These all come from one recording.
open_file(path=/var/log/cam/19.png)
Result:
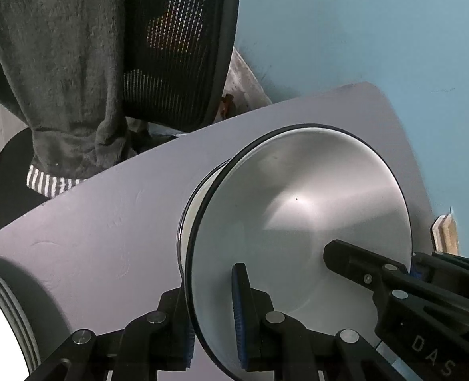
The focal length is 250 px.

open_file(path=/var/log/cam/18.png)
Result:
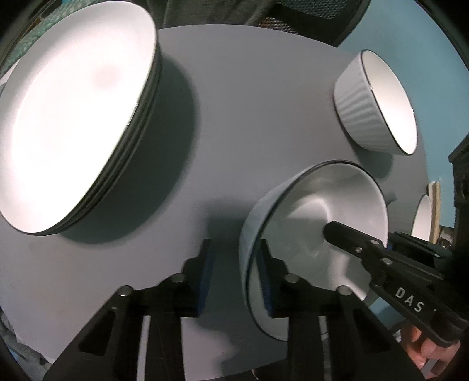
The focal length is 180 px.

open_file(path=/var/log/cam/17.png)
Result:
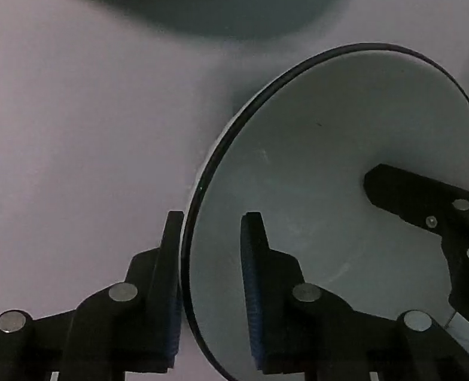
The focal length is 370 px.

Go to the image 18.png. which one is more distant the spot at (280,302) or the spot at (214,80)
The spot at (214,80)
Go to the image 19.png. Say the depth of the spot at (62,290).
Roughly 155 mm
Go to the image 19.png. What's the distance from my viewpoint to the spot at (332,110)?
Roughly 259 mm
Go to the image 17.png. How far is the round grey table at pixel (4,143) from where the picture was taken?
Roughly 108 mm
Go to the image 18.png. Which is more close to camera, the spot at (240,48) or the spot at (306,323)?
The spot at (306,323)
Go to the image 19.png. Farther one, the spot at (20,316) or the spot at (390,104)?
The spot at (390,104)
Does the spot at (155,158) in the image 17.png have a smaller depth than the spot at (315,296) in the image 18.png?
No
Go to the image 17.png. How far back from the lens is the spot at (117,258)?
Roughly 128 mm
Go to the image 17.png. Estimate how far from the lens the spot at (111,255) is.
Roughly 127 mm
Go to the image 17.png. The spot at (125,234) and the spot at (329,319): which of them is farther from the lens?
The spot at (125,234)
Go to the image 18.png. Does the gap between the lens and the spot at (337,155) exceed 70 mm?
Yes
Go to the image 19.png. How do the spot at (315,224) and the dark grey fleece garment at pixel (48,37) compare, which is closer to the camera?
The spot at (315,224)
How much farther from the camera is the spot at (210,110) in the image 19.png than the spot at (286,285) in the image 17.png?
171 mm
